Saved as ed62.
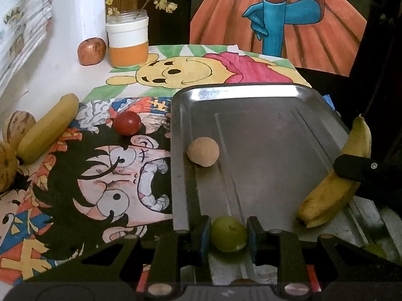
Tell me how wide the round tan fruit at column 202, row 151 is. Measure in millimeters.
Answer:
29mm
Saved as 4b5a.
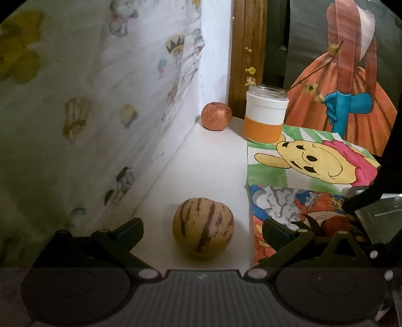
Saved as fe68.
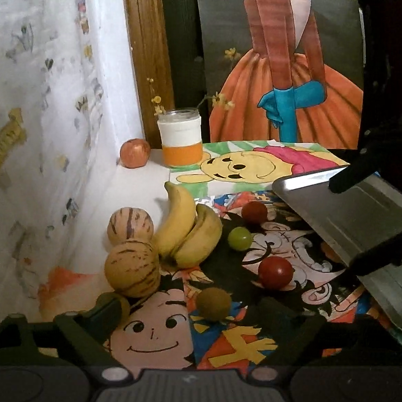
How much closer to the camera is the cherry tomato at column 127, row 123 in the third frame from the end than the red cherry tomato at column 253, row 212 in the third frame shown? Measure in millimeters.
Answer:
65mm
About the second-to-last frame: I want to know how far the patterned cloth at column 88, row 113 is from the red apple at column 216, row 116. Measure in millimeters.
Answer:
303mm
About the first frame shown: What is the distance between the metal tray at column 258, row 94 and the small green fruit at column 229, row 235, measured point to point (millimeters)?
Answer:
228mm
